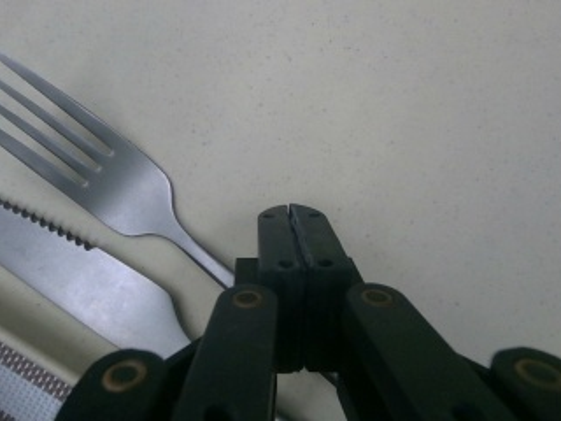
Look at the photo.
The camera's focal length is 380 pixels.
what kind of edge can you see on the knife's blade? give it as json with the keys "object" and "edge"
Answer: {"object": "knife", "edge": "serrated"}
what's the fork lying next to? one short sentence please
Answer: the fork is lying next to a knife.
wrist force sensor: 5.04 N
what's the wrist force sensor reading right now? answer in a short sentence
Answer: the wrist force sensor reads 5.04 N.
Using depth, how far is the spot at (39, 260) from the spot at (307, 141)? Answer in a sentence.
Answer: The Euclidean distance from the spot at (39, 260) to the spot at (307, 141) measures 9.1 centimetres.
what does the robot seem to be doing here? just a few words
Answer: handling cutlery on a table
